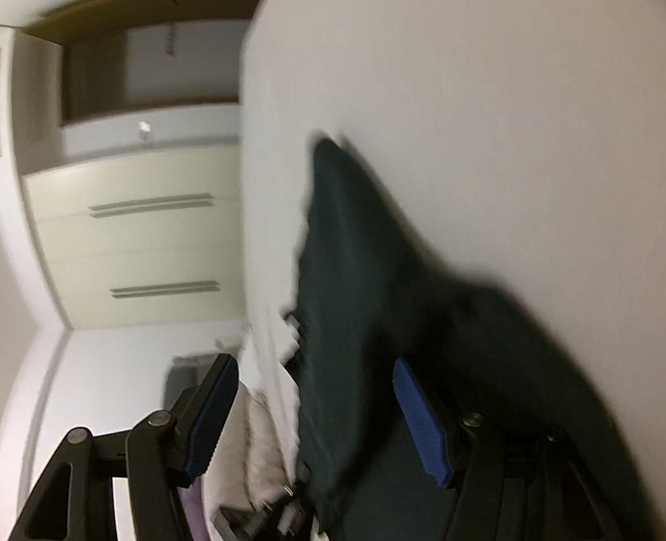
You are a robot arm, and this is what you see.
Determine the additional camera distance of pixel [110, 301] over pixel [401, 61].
2.09m
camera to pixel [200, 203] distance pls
2.14m
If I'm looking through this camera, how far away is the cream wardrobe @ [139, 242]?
2.07m
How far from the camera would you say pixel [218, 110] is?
2.20m
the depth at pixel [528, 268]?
0.07m
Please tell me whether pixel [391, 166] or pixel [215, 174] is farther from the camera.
pixel [215, 174]
